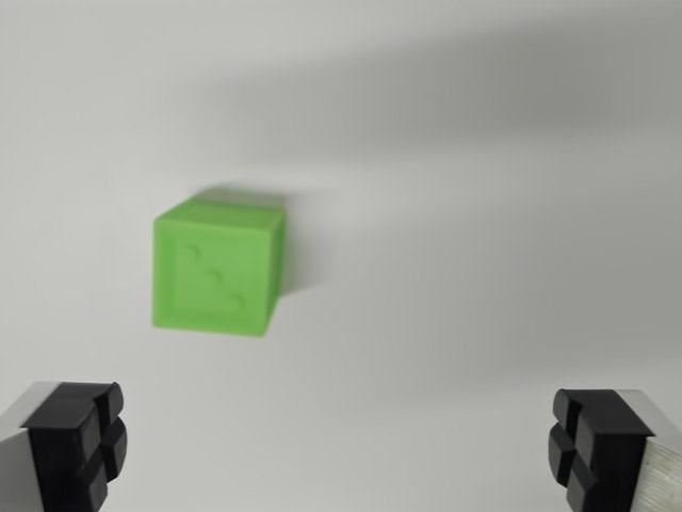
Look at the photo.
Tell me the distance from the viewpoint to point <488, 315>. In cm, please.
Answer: 31.6 centimetres
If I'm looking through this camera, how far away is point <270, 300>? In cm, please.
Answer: 27.3 centimetres
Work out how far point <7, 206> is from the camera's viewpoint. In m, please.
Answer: 0.305 metres
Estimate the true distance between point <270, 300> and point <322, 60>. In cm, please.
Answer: 12.7 centimetres
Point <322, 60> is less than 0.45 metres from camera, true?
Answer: yep
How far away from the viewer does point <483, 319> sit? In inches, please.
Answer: 12.5 inches
